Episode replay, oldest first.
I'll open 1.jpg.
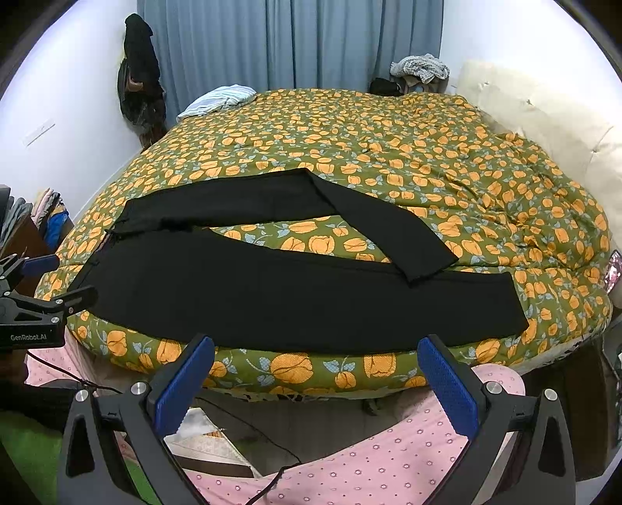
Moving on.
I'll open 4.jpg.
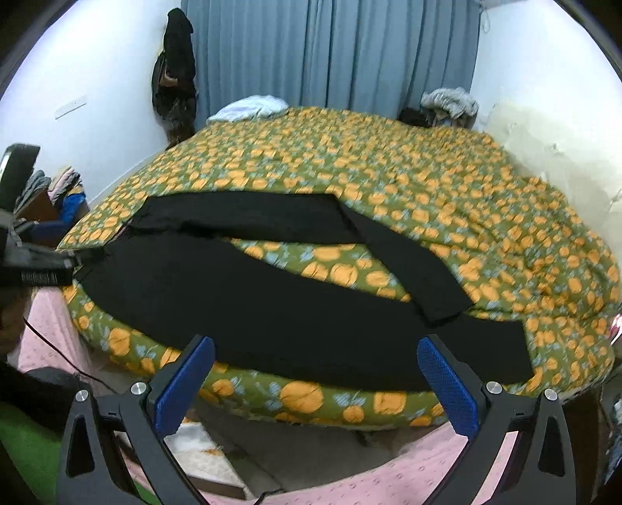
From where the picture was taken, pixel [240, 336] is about 12.5 in away.
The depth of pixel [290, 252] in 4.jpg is 17.6 in.
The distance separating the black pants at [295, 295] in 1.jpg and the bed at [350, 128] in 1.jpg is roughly 32.7 in.
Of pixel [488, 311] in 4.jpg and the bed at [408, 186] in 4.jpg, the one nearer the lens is pixel [488, 311] in 4.jpg.
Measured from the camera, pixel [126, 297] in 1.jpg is 13.1 in away.
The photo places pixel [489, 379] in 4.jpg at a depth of 10.9 in.
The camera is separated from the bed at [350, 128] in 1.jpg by 34.5 in.
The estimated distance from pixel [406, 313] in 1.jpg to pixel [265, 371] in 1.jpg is 8.6 in.
